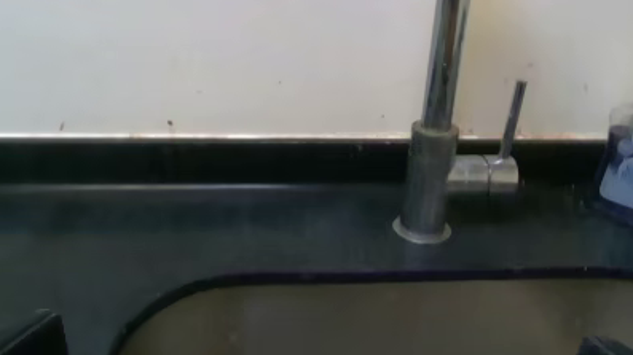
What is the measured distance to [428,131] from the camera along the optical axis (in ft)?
1.159

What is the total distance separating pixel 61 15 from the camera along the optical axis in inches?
15.19

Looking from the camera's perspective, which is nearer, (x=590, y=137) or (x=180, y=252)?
(x=180, y=252)

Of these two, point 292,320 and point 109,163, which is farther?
point 109,163

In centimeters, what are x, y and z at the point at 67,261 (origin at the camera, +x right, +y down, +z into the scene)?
(-16.4, 5.6, 34.4)

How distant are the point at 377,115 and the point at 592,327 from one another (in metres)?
0.222

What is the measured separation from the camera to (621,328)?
356 mm

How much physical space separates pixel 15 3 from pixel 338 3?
0.240 meters

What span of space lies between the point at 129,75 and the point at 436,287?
0.918 ft

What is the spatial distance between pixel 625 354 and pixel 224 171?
37.2 centimetres

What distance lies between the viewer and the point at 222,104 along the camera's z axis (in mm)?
422

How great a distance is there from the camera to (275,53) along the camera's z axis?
40.7cm

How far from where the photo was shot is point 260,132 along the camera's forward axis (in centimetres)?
43.3

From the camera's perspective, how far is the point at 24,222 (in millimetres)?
387

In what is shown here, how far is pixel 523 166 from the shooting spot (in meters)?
0.449

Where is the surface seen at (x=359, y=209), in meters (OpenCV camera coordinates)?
(0.034, 0.025, 0.409)

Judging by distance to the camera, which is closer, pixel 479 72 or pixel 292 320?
pixel 292 320

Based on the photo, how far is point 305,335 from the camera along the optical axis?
0.335 meters

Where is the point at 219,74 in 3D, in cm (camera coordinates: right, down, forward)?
(-7.7, -8.2, 41.1)

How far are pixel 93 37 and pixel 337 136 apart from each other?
0.670ft

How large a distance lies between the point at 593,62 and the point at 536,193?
11.9 centimetres
